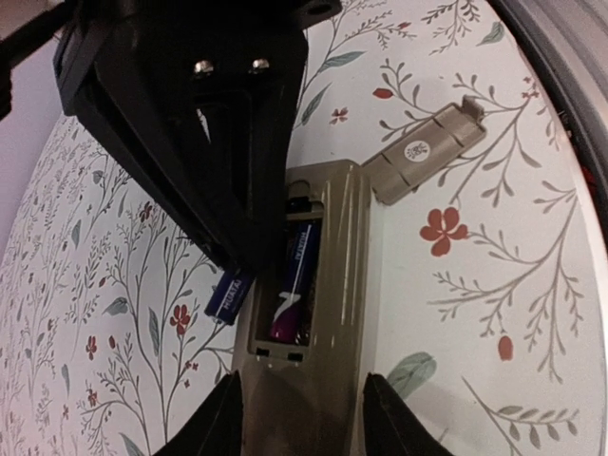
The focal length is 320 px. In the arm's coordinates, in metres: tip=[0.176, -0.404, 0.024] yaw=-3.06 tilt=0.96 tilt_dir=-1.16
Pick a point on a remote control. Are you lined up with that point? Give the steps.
Remote control: at (332, 218)
Going straight down, the gripper lands at: (302, 388)
Gap right in the picture ≈ 0.013 m
Gap up in the picture ≈ 0.057 m
Picture right, in the arm's axes = (cos(yaw), sin(yaw)) = (cos(-3.06), sin(-3.06)) = (-0.997, -0.082)
Picture up, in the arm's axes = (-sin(yaw), cos(yaw)) = (0.082, -0.997)
Move = gap right * picture right + gap up * picture up = 0.013 * (-0.997, -0.082) + 0.057 * (0.082, -0.997) = (-0.008, -0.058) m
New position = tip + move = (0.176, -0.404) + (-0.008, -0.058) = (0.168, -0.462) m
Length of the move = sqrt((-0.008)^2 + (-0.058)^2) = 0.059 m
Lined up (within 0.02 m)? 0.059 >= 0.02, so no
